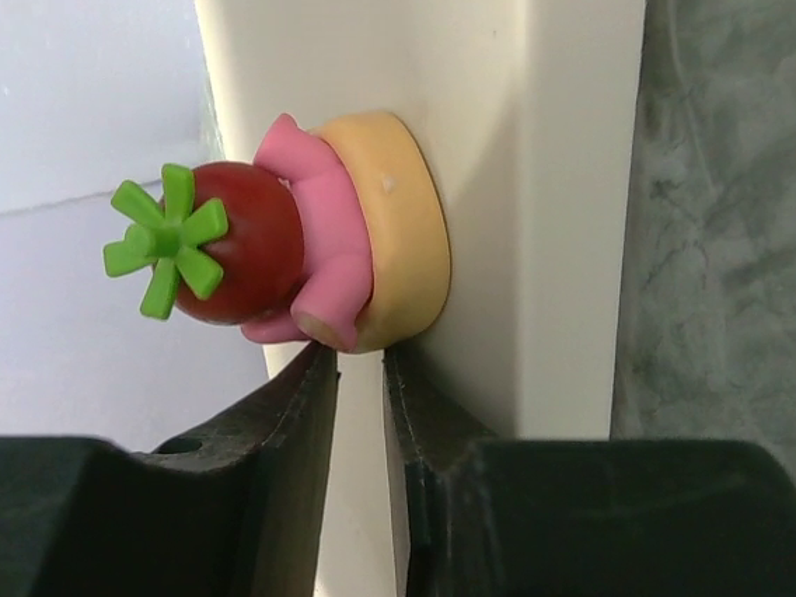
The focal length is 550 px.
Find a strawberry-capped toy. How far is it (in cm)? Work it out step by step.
Position in the image: (317, 241)
Edges: (272, 125), (279, 342)
Size in the image = sqrt((279 - 272)^2 + (342 - 125)^2) = 217 px
Actual size: about 4.5 cm
Depth = focal length * actual size / size in the image = 550 * 4.5 / 217 = 11.4 cm
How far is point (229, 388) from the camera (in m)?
0.54
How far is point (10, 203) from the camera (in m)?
0.52
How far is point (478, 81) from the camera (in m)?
0.09
